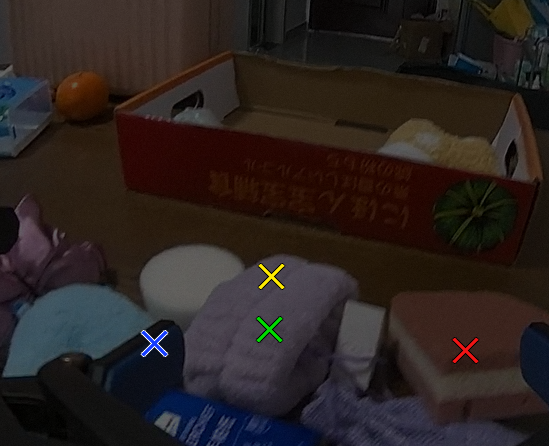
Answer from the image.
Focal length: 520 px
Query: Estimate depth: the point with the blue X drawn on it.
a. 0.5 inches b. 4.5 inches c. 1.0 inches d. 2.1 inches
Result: b
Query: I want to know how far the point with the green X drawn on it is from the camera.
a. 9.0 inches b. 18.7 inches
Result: a
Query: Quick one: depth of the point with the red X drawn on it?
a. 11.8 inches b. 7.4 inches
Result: b
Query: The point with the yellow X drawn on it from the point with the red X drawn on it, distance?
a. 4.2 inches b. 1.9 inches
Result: a
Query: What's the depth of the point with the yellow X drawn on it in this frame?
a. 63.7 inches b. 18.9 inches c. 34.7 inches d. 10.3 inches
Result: d
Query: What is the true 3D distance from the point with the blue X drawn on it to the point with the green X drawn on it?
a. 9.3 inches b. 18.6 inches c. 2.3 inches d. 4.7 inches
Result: d
